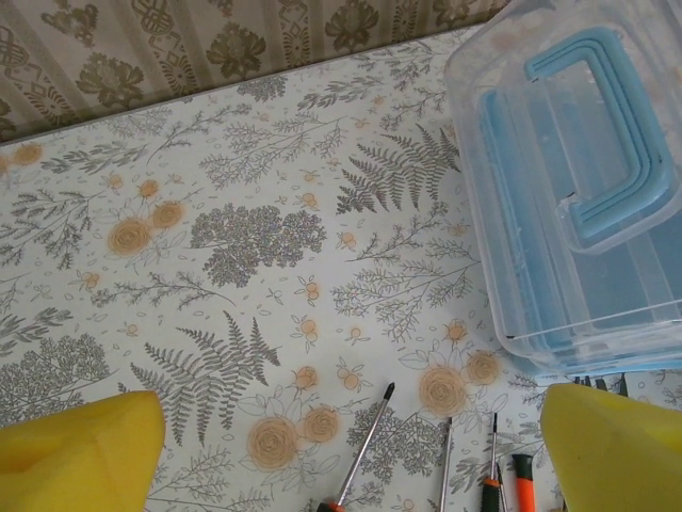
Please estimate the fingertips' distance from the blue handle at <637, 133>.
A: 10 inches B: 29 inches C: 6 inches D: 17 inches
A: 10 inches

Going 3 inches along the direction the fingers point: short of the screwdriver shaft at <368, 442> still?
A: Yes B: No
A: Yes

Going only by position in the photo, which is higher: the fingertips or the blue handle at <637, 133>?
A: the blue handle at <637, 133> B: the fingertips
A: the blue handle at <637, 133>

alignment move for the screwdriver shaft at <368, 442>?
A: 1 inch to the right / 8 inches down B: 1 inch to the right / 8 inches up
A: 1 inch to the right / 8 inches down

